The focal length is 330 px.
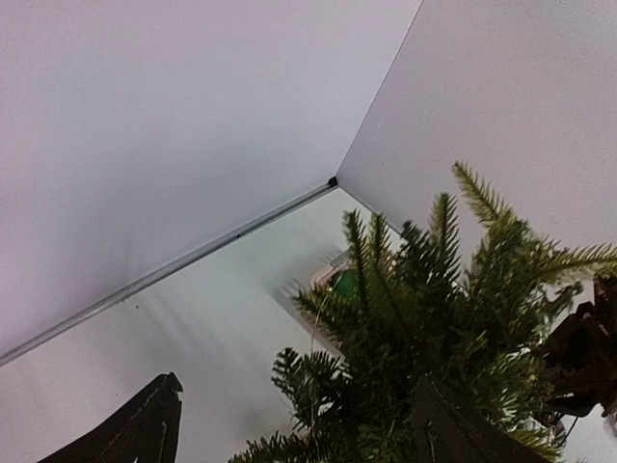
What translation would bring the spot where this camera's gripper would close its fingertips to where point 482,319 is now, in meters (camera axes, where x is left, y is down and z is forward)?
(-0.104, 0.000, 0.069)

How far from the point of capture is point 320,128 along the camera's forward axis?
668mm

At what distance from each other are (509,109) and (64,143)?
2.584ft

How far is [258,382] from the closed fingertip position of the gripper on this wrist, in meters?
0.387

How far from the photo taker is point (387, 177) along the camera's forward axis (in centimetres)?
83.7

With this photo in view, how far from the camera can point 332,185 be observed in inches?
35.92

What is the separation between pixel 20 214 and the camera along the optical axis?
0.832ft

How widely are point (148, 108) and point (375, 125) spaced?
0.614 m

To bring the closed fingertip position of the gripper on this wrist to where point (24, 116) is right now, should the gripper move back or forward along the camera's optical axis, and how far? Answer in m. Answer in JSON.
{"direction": "forward", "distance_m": 0.111}

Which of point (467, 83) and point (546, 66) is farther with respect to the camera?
point (467, 83)

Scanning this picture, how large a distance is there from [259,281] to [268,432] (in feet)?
0.869

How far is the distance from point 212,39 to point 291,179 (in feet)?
1.395

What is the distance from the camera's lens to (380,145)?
81.3 centimetres

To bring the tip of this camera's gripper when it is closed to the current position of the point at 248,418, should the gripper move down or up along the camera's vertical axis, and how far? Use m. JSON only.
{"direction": "down", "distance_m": 0.207}

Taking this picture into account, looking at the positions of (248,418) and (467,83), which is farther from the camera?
(467,83)

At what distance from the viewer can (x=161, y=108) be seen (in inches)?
13.06

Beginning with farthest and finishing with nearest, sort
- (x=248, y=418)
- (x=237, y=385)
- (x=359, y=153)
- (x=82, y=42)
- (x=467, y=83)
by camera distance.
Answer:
(x=359, y=153) > (x=467, y=83) > (x=237, y=385) > (x=248, y=418) > (x=82, y=42)

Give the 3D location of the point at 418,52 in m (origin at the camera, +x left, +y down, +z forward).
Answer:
(-0.277, -0.403, 0.657)

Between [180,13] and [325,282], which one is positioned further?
[325,282]

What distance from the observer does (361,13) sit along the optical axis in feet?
1.579

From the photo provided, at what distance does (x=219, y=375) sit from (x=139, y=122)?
347 millimetres

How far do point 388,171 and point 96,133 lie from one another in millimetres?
702

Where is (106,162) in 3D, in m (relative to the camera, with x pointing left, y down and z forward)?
(0.214, -0.070, 0.316)

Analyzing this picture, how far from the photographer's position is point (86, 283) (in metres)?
0.395

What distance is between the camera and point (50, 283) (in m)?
0.336

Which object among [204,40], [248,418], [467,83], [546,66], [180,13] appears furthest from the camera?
[467,83]

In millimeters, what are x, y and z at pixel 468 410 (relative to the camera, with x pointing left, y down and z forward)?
(-43, 47, 67)
